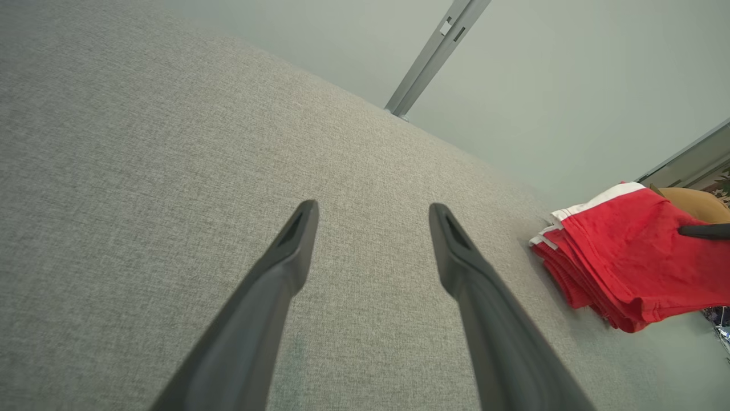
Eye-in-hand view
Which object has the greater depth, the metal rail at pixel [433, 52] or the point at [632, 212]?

The metal rail at pixel [433, 52], it's more distant.

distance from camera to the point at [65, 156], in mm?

153 millimetres from the camera.

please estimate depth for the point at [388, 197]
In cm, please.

The point at [388, 197] sits about 27.6 centimetres away.

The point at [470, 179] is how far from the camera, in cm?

39.9 centimetres.

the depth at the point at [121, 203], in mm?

154 millimetres or so.

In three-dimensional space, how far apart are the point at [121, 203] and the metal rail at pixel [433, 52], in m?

Approximately 0.676 metres.

